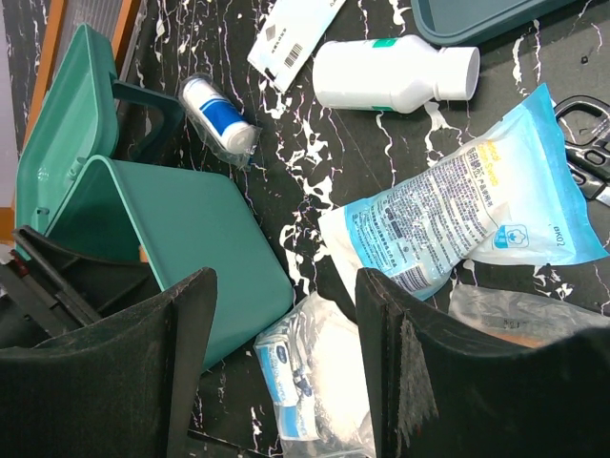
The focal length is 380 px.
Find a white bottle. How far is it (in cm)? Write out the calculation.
Position in the image: (393, 73)
Opposite edges: (313, 74), (477, 74)
Size in pixels = 477 - 313 = 164 px
Real size ≈ 10.2 cm
Depth = focal length × real size / size in pixels = 380 × 10.2 / 164 = 23.6 cm
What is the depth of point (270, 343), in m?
0.304
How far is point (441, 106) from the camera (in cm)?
24.7
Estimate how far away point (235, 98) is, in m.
0.350
